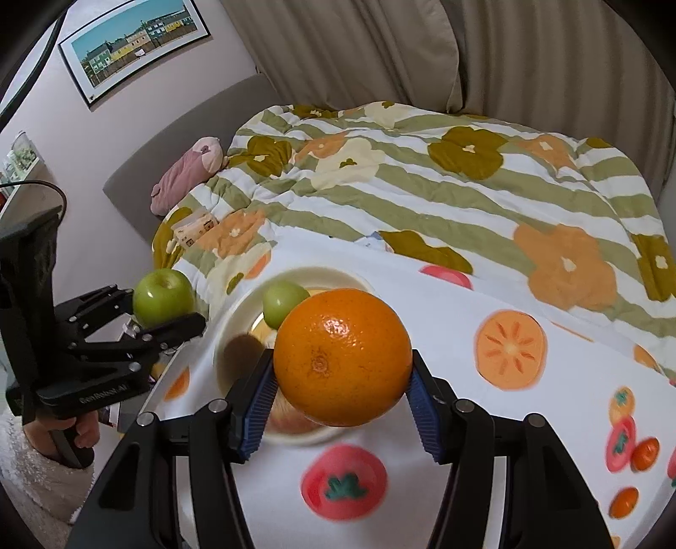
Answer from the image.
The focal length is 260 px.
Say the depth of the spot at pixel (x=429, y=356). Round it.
23 centimeters

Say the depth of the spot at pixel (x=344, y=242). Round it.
37 centimeters

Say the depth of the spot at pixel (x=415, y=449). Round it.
19 centimeters

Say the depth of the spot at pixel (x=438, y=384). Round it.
9 centimeters

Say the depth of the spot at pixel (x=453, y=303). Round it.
26 centimeters

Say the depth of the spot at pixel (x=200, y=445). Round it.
6 centimeters

